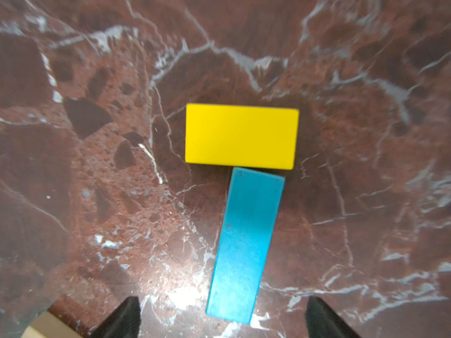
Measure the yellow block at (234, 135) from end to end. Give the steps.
Physical size ≈ 6.0 cm
Edge pixels: (185, 133), (296, 139)
Size in pixels = sqrt((296 - 185)^2 + (139 - 133)^2) = 111 px
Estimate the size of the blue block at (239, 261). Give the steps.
Physical size ≈ 8.9 cm
Edge pixels: (227, 319), (259, 172)
Size in pixels = sqrt((259 - 227)^2 + (319 - 172)^2) = 150 px
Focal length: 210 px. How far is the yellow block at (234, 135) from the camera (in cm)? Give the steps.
Distance = focal length * physical size / size in pixels = 210 * 6.0 / 111 = 11.4 cm
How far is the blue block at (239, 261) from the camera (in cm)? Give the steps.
Distance = focal length * physical size / size in pixels = 210 * 8.9 / 150 = 12.5 cm
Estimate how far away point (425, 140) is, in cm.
12.3
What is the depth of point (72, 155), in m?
0.137
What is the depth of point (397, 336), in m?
0.143
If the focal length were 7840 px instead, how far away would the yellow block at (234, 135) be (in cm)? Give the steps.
Distance = focal length * physical size / size in pixels = 7840 * 6.0 / 111 = 423.8 cm
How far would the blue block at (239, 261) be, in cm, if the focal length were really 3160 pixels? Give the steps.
Distance = focal length * physical size / size in pixels = 3160 * 8.9 / 150 = 187.5 cm
